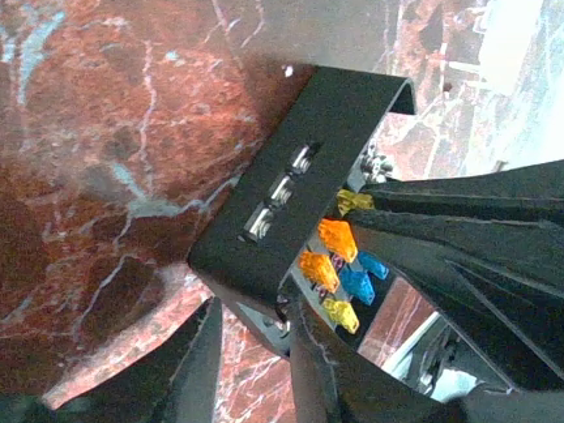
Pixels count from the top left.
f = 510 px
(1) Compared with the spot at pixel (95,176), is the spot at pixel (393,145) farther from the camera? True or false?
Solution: true
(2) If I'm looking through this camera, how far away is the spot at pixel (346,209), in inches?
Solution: 6.5 in
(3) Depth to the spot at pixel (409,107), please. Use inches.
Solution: 7.0 in
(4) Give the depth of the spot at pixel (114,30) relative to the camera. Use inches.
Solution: 4.3 in
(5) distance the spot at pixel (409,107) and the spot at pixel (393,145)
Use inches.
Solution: 3.1 in
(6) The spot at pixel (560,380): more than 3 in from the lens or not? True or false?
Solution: true
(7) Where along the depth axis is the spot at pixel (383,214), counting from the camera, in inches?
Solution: 6.1 in
